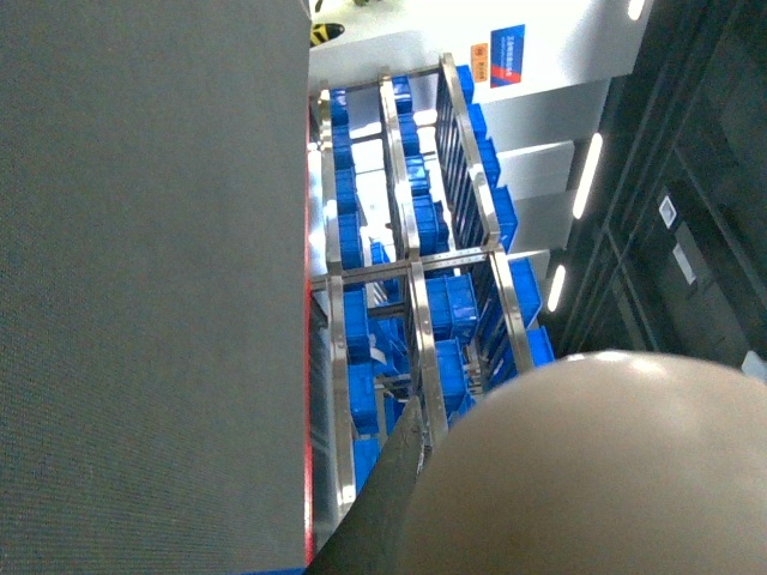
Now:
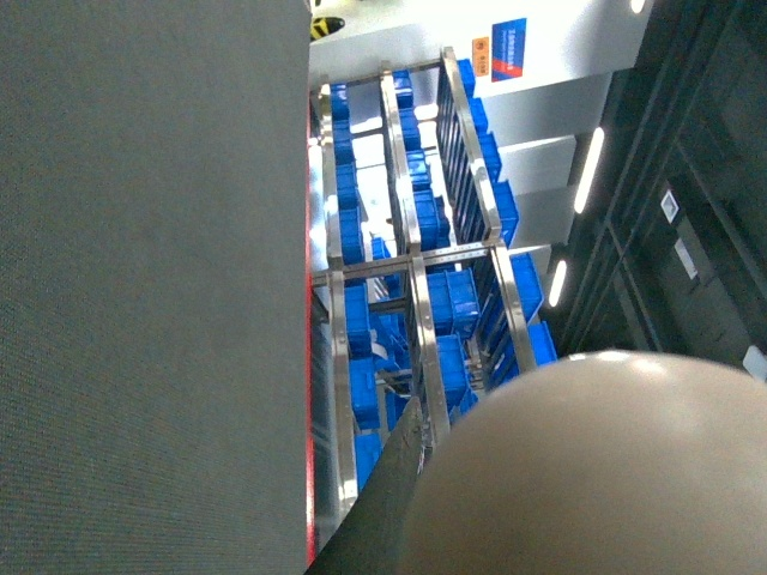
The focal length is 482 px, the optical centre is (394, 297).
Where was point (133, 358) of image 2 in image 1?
[133, 365]
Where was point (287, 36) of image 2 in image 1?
[286, 43]
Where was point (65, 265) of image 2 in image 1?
[65, 272]
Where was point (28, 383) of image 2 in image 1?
[28, 391]
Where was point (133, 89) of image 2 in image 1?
[134, 97]
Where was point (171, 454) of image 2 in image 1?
[170, 460]
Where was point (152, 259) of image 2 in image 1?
[152, 266]
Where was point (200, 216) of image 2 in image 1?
[200, 222]
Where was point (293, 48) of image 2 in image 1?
[292, 54]
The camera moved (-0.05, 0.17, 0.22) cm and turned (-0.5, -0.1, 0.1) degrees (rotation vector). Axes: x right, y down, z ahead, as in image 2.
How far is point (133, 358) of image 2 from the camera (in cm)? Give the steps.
Match in image 1: (133, 365)
Lens distortion: small
Corrected for the turn = (133, 365) rotated by (0.5, 0.1, -0.1) degrees = (135, 361)
Disparity in y = 361 − 358 = 3 px, too small to triangulate
Depth by eye ≈ 29.0 cm
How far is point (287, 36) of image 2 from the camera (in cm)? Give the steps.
Match in image 1: (286, 43)
Lens distortion: small
Corrected for the turn = (286, 43) rotated by (0.5, 0.1, -0.1) degrees = (286, 38)
Disparity in y = 38 − 36 = 2 px, too small to triangulate
Depth by eye ≈ 85.5 cm
